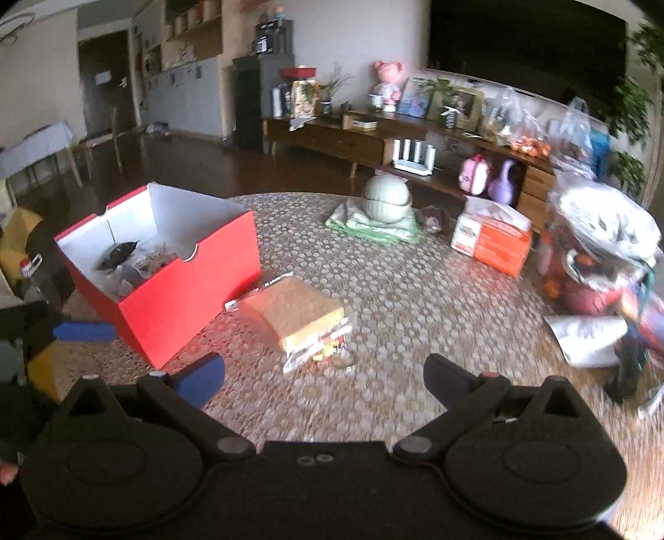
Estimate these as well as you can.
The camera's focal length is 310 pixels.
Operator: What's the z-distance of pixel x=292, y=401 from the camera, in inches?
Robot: 11.4 inches
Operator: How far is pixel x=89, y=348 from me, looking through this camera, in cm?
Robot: 31.9 centimetres
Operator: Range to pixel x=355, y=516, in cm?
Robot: 3.8 centimetres
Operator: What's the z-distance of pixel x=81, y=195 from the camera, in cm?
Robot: 207.5 centimetres
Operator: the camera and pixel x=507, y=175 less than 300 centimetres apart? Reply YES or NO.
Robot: YES
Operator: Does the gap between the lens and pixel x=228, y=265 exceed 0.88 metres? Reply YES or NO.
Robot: NO
